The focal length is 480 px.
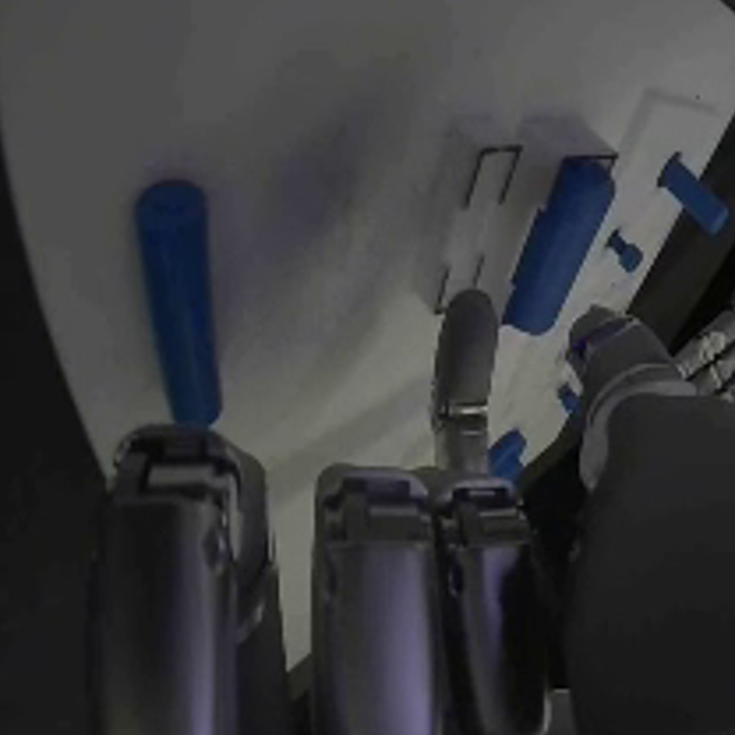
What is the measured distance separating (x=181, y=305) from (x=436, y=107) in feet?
0.26

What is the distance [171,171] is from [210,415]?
0.162 ft

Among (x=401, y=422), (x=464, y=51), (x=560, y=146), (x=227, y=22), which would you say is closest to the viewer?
(x=227, y=22)

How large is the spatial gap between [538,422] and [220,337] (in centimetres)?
33.0

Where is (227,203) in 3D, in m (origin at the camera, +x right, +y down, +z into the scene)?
(-0.034, -0.030, 0.112)

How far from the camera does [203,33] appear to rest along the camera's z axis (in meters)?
0.09

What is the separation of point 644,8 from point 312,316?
0.509 feet

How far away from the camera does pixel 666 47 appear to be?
169 millimetres

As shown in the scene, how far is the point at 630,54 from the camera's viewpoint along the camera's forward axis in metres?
0.16

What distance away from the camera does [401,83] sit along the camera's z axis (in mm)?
118

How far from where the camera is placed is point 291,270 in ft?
0.45

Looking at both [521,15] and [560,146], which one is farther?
[560,146]

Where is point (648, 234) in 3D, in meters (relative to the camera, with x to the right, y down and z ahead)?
(0.192, -0.080, 0.291)

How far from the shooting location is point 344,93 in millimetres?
112

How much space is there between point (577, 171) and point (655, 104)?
0.09 m

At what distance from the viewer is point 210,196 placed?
4.24 inches

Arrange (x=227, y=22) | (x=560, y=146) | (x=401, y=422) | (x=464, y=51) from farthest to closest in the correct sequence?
(x=401, y=422)
(x=560, y=146)
(x=464, y=51)
(x=227, y=22)

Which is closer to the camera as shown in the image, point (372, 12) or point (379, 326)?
point (372, 12)

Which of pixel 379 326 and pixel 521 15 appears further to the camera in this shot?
pixel 379 326

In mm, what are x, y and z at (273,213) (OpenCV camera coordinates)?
(-24, -30, 121)

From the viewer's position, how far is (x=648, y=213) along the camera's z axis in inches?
10.54

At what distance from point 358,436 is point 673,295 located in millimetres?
432

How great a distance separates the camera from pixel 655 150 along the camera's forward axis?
8.64 inches
